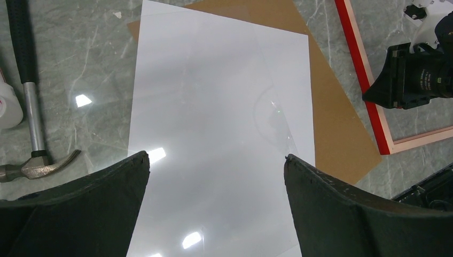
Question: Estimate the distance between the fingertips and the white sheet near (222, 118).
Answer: 21.5cm

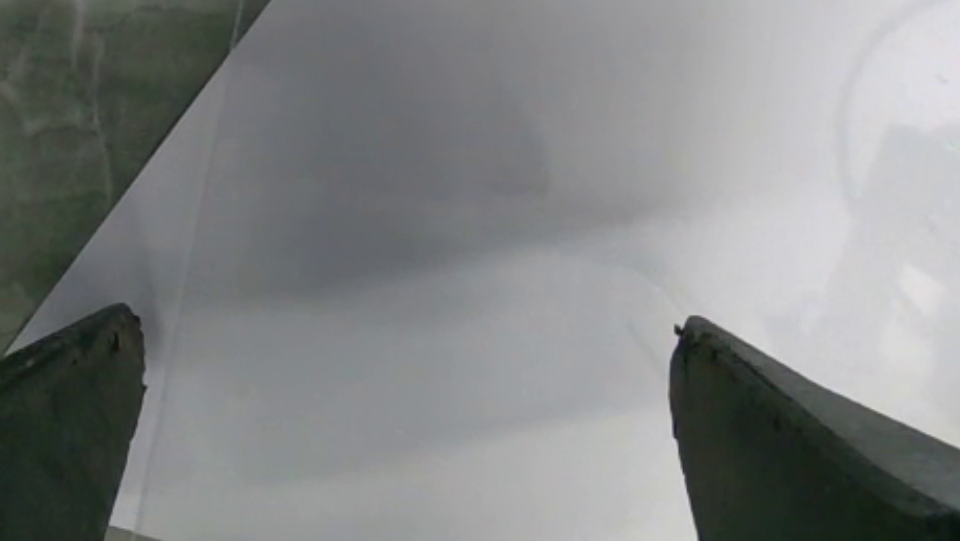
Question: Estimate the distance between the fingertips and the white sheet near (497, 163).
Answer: 3.5cm

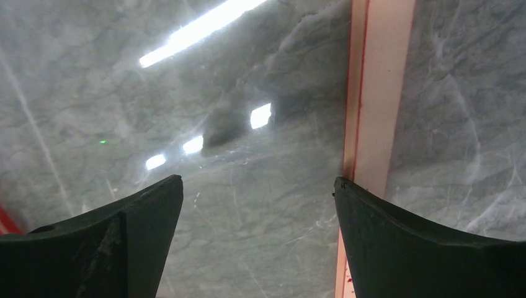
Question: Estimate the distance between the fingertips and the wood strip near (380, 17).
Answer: 9.8cm

